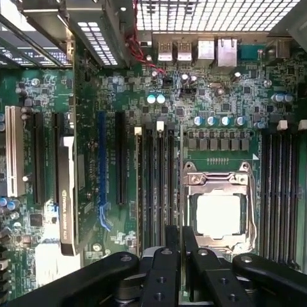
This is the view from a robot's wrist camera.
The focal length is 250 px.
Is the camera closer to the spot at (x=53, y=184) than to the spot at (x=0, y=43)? nope
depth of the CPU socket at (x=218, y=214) 245 mm
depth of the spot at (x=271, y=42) 227 mm
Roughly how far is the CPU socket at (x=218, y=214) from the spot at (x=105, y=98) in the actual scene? 159 mm
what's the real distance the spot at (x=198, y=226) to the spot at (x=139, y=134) 107 mm
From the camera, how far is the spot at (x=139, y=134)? 229 mm
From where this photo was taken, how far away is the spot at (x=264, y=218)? 247 mm
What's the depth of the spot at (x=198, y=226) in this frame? 246 mm
